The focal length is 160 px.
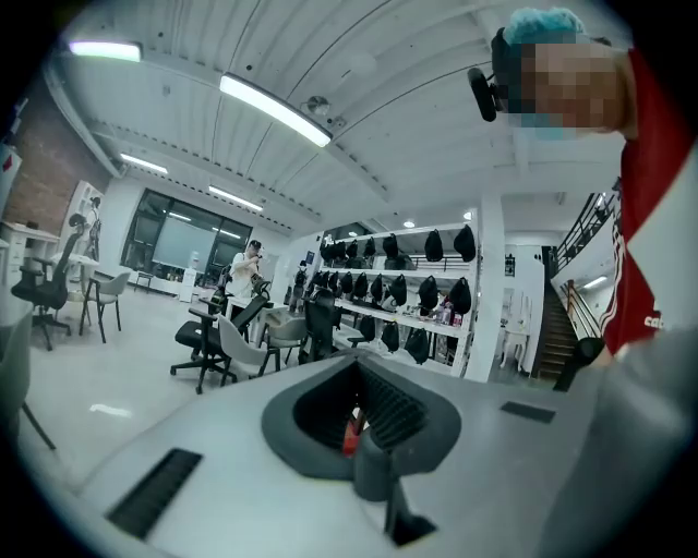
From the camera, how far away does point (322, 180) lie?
2533 millimetres

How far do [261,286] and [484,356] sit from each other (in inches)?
90.17

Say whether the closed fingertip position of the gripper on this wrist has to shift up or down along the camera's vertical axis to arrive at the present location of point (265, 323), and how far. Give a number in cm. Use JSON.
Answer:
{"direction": "down", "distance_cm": 47.6}

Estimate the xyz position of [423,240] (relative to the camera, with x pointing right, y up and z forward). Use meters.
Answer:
(0.735, 0.382, 1.610)

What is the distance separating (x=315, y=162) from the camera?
2.14 m

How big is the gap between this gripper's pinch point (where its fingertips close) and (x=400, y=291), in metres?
1.33

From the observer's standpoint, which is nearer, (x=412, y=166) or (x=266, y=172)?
(x=412, y=166)

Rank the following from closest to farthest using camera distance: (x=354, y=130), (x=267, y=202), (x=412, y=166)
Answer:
(x=354, y=130) < (x=412, y=166) < (x=267, y=202)

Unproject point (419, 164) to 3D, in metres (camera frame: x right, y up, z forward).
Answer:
(0.856, 1.460, 1.793)

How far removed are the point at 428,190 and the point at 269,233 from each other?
4181mm

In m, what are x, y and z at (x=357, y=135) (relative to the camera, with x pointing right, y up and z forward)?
(0.051, 1.659, 1.577)

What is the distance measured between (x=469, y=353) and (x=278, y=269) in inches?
186.79

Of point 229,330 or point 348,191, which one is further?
point 348,191

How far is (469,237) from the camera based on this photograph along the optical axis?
1078 mm

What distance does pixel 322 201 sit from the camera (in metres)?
3.21

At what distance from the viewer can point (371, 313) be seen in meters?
1.58

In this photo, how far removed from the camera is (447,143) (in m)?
1.37

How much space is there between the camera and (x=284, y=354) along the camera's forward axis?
7.454ft

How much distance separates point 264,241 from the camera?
14.293 feet

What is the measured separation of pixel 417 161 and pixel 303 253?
12.807 feet

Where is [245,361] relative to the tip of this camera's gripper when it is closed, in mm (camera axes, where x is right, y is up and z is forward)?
(-735, -522, 824)

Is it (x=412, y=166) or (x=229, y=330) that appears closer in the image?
(x=229, y=330)

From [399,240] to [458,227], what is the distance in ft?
2.20

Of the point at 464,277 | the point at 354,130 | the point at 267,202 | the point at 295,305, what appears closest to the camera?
the point at 464,277

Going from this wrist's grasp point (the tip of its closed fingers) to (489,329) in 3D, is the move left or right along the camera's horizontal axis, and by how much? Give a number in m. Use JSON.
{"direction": "right", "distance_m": 1.265}

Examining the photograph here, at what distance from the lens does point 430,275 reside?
1283mm

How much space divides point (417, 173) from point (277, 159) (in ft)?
6.93
